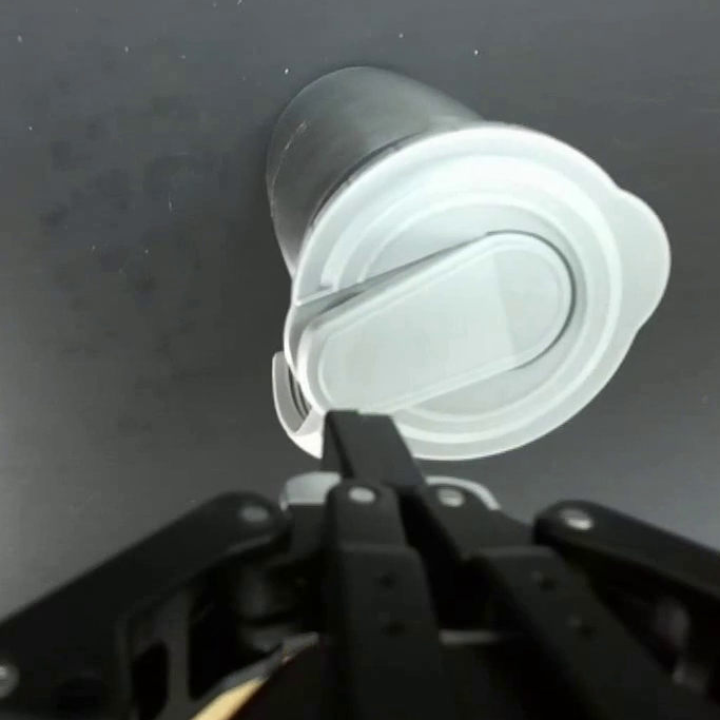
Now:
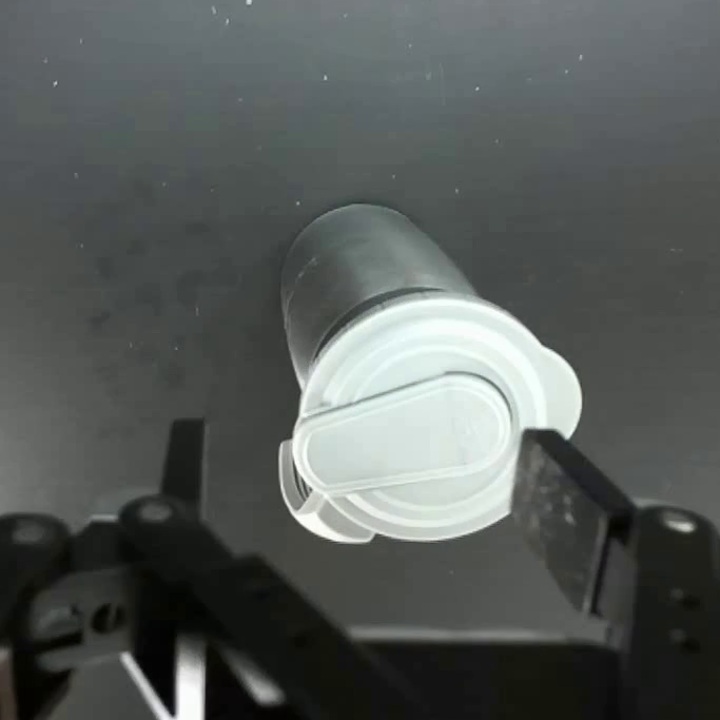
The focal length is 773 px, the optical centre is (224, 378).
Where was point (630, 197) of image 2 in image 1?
[680, 53]
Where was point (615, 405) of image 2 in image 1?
hidden
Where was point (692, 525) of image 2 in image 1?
on the gripper
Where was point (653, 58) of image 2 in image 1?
out of view
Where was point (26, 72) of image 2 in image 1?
out of view
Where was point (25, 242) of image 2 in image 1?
out of view
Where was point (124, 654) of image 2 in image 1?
on the gripper
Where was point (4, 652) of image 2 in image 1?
on the gripper
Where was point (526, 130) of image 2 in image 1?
out of view
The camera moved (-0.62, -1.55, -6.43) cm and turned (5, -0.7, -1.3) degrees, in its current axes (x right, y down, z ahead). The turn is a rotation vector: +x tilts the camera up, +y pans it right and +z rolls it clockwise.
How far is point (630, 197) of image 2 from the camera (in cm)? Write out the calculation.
Match in image 1: (680, 53)
Lens distortion: small
Corrected for the turn = (680, 53) rotated by (-5, 0.7, 1.3) degrees = (685, 138)
Parallax in y = 138 − 197 = -59 px
Pixels from centre = 138 − 378 = -240 px
Depth = (focal length × move down − pixels from centre × move ahead) ÷ parallax = (773 × (-1.55) − (-240) × (-6.43)) ÷ (-59) = (-1198.15 − 1543.2) ÷ (-59) = -2741.35 ÷ (-59) = 46.5 cm
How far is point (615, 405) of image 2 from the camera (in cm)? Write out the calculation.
Match in image 1: hidden, so can't triangulate
Depth ≈ 50.5 cm
